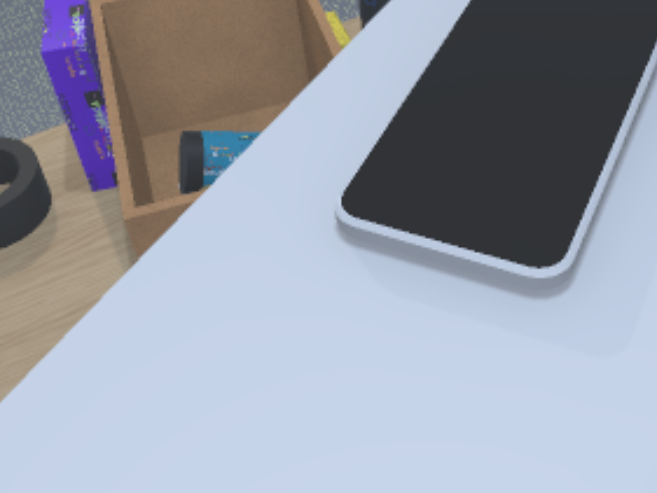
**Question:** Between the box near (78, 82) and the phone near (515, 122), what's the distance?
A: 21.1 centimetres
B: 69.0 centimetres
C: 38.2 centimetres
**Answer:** B

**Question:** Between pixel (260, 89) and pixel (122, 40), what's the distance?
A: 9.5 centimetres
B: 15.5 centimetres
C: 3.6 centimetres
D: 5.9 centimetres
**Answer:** B

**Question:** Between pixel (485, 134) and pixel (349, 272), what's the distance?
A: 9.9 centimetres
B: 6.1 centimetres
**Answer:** B

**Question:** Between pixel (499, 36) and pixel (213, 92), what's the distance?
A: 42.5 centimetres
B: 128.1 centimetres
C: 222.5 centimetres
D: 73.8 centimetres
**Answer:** D

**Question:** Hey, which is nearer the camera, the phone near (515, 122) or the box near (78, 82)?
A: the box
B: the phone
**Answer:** B

